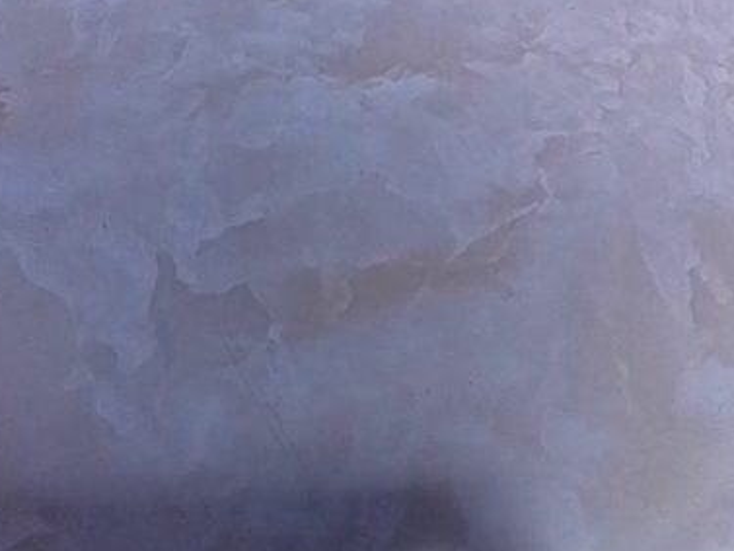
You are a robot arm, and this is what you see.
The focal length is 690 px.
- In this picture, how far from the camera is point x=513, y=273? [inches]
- 5.3 in
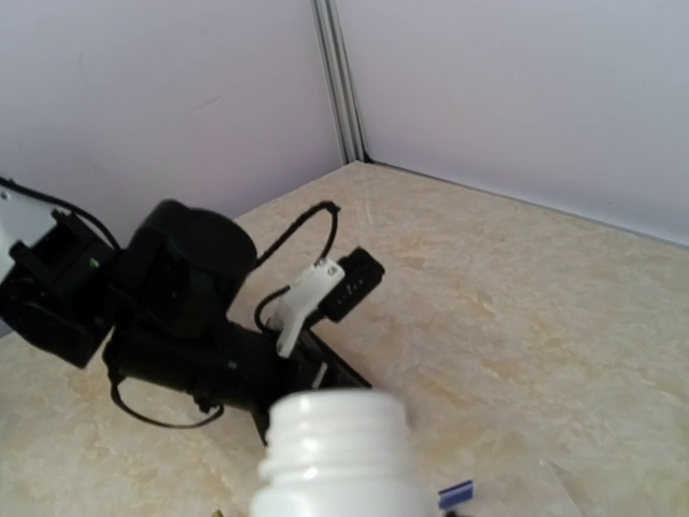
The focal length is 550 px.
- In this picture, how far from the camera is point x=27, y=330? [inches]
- 12.5 in
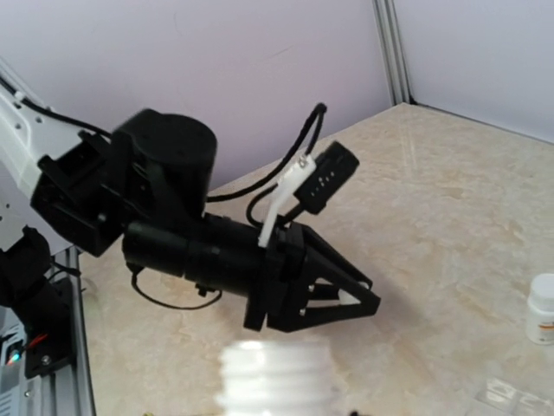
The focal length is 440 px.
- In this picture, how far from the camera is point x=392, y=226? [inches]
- 21.6 in
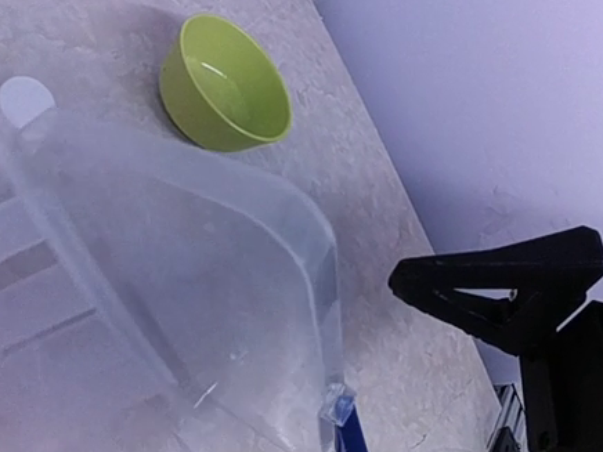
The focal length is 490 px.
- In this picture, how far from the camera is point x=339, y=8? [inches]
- 30.1 in
